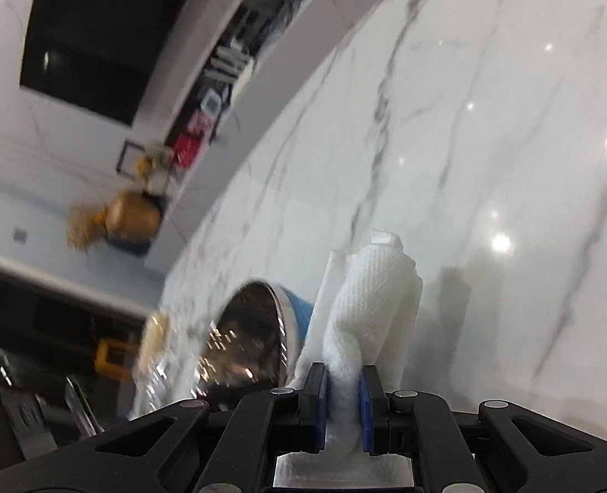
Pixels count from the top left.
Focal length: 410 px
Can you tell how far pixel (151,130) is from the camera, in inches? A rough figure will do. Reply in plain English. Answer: Looking through the camera, pixel (151,130) is about 79 in away.
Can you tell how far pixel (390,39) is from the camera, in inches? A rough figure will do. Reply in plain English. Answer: Relative to the camera, pixel (390,39) sits at a depth of 14 in.
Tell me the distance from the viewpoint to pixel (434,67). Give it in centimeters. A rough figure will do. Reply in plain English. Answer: The camera sees pixel (434,67) at a depth of 27 cm.
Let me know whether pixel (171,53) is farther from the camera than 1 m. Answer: Yes.
